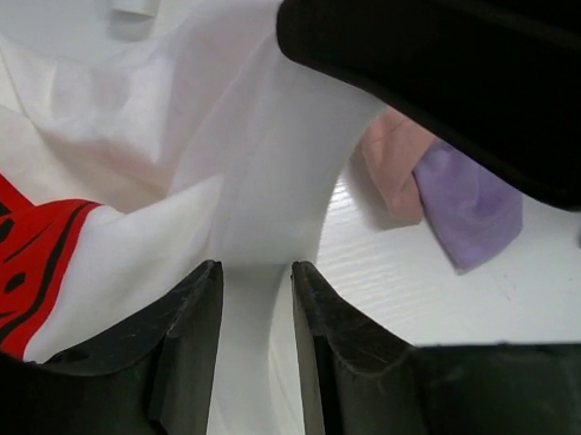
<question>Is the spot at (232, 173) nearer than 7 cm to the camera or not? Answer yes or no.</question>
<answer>no</answer>
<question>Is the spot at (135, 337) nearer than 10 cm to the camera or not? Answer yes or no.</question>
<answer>yes</answer>
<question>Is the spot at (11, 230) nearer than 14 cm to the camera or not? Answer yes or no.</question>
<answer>no</answer>
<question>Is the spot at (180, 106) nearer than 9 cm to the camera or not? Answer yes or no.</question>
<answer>no</answer>
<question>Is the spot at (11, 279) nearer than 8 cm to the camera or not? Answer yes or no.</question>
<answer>no</answer>
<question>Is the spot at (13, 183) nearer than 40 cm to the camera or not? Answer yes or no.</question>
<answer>yes</answer>
